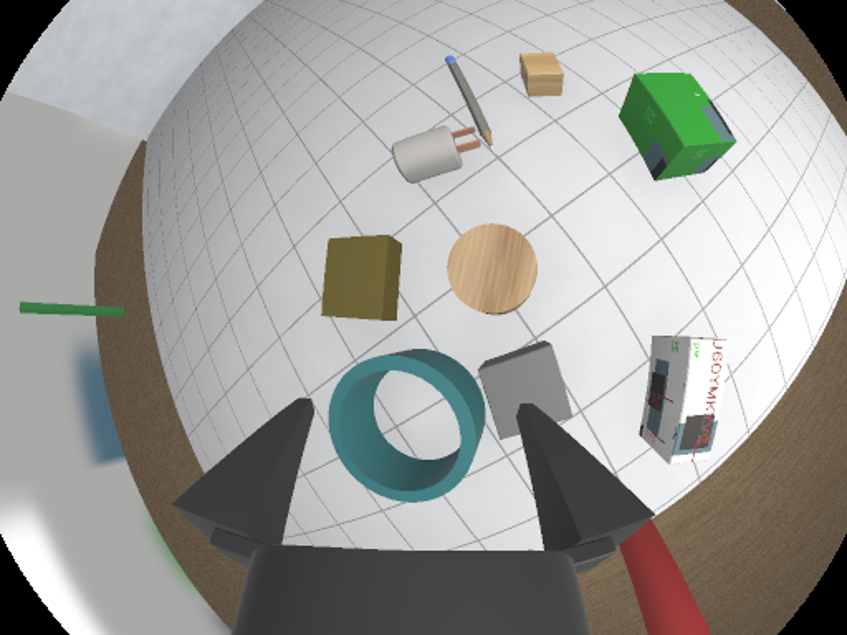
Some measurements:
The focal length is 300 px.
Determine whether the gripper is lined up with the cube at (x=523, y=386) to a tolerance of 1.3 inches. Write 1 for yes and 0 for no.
0
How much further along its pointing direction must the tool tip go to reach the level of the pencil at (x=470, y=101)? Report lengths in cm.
16.2 centimetres.
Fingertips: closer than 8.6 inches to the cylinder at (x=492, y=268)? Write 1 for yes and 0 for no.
1
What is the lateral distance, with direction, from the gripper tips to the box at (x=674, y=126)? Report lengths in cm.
Best guess: 15.4 centimetres right.
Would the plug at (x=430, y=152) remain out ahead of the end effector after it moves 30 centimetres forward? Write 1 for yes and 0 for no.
0
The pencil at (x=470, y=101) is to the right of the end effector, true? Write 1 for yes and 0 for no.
1
